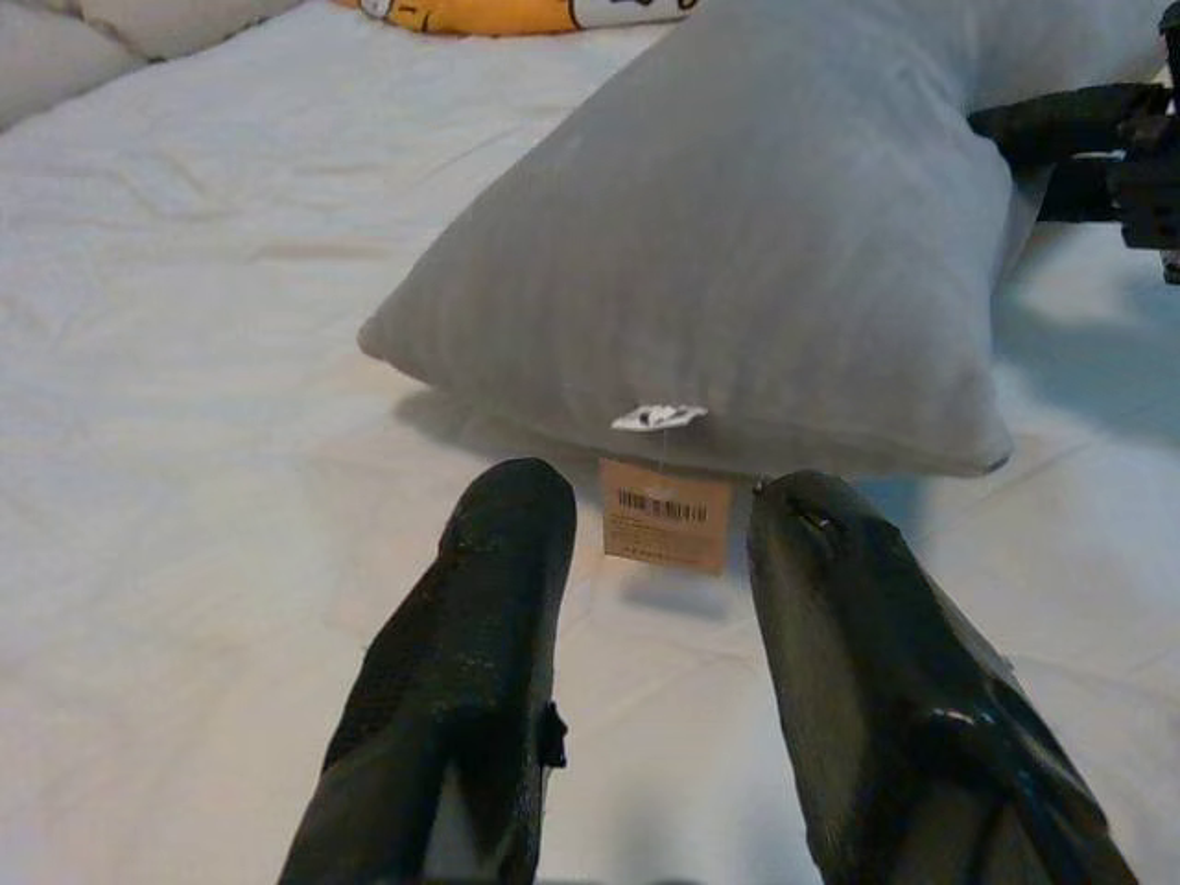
The physical width of the small tan barcode tag located at (668, 515) comes out to 4 cm.
In camera coordinates, the small tan barcode tag located at (668, 515) has a depth of 26 cm.
